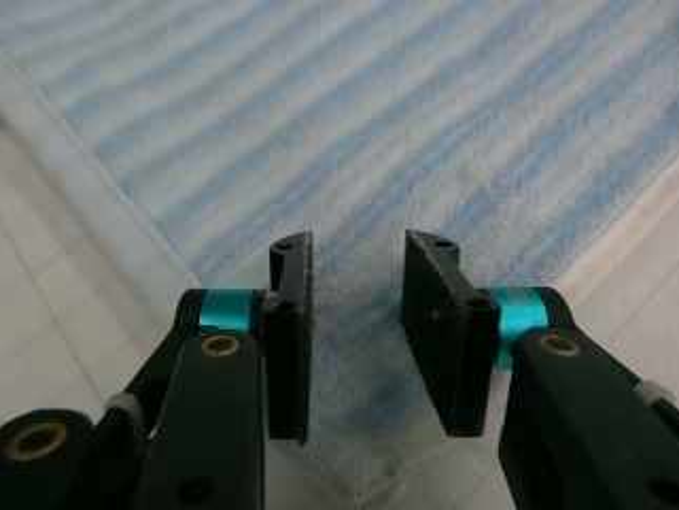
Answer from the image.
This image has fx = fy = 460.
[request] How far away from the viewer does the spot at pixel (459,98) sit? Answer in millimetres. Just the number.
[reply] 148
[request] Let me know the depth of the mat at (325,156). Answer in millimetres. Just the number.
[reply] 140
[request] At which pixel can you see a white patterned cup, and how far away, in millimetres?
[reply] No white patterned cup visible
[request] Distance of the spot at pixel (66,30) from the lens? Answer in millimetres. Just the number.
[reply] 182
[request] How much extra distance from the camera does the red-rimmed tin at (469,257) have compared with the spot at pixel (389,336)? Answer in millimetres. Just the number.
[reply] Not in this picture
